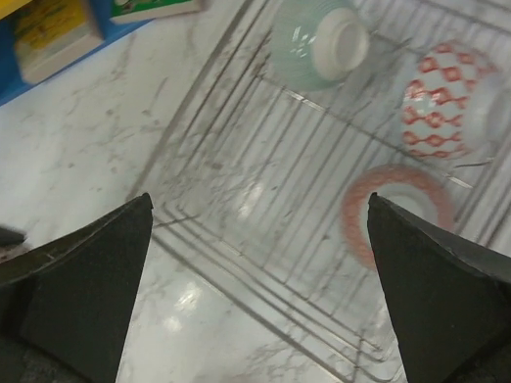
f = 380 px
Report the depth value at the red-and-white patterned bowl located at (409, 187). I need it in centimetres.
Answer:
36.1 cm from the camera.
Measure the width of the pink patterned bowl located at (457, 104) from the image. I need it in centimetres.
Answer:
That'd be about 9.7 cm.
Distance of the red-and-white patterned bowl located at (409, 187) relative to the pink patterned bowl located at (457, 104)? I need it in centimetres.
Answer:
roughly 8.8 cm
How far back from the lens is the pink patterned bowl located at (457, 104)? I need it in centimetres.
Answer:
The pink patterned bowl located at (457, 104) sits about 31.8 cm away.
